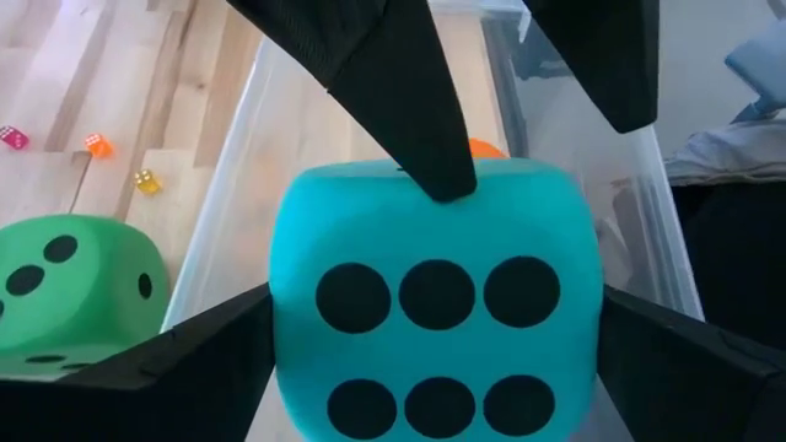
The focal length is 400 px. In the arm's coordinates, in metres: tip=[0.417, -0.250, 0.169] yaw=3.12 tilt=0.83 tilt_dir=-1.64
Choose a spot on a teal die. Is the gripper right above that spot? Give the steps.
Teal die: pixel (437, 306)
Where the gripper would land: (433, 293)
Gap right in the image ≈ -0.002 m
Gap up in the image ≈ -0.009 m
Image right, in the arm's axes = (cos(yaw), sin(yaw)) = (cos(3.12), sin(3.12)) = (-1.000, 0.022)
Image up, in the arm's axes = (-sin(yaw), cos(yaw)) = (-0.022, -1.000)
Move = gap right × image right + gap up × image up = -0.002 × (-1.000, 0.022) + (-0.009) × (-0.022, -1.000) = (0.002, 0.009) m
Target = tip + move = (0.417, -0.250) + (0.002, 0.009) = (0.419, -0.241) m
Distance to move = √(0.002² + 0.009²) = 0.009 m
Lined up (within 0.02 m)? 0.009 < 0.02, so yes
